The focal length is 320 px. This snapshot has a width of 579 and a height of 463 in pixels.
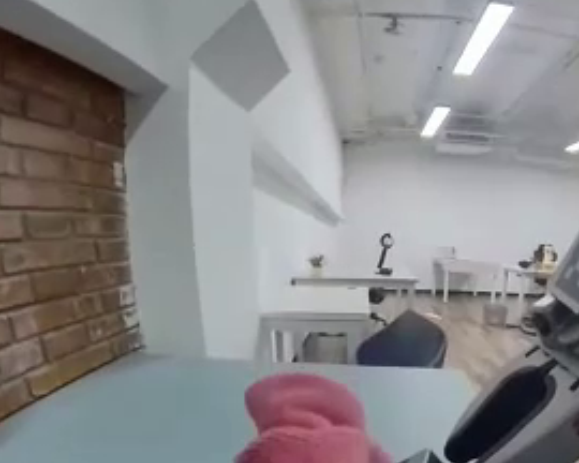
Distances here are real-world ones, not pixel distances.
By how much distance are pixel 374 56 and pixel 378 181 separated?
2.478 metres

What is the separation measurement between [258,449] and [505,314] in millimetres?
4669

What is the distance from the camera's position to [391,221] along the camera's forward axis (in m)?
5.609

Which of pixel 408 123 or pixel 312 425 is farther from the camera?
pixel 408 123

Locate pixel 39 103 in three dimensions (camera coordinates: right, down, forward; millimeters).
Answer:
(-467, -276, 557)

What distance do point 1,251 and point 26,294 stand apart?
0.294 ft

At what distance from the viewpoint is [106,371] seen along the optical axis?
0.597 m

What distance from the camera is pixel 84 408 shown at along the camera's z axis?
431mm

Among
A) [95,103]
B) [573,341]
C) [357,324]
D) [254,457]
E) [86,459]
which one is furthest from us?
[357,324]

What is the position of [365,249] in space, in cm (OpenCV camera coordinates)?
(132.9, 28.8, 567.3)

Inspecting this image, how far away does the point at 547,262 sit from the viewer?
13.147 feet

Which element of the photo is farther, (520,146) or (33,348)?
(520,146)

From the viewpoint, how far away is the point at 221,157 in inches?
36.71

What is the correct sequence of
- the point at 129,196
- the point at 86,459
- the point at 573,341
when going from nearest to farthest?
1. the point at 573,341
2. the point at 86,459
3. the point at 129,196

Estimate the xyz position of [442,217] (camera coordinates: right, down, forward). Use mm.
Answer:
(2601, -336, 5405)

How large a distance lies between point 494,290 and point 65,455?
597.0 centimetres

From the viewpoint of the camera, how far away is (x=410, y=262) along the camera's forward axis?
5510mm

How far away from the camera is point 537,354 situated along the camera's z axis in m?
0.191

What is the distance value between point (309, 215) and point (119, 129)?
9.016 feet

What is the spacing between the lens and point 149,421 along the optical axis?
15.79 inches

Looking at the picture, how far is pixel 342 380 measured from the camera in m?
0.541

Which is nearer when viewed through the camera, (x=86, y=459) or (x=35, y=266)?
(x=86, y=459)

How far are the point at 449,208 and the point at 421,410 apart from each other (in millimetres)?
5602
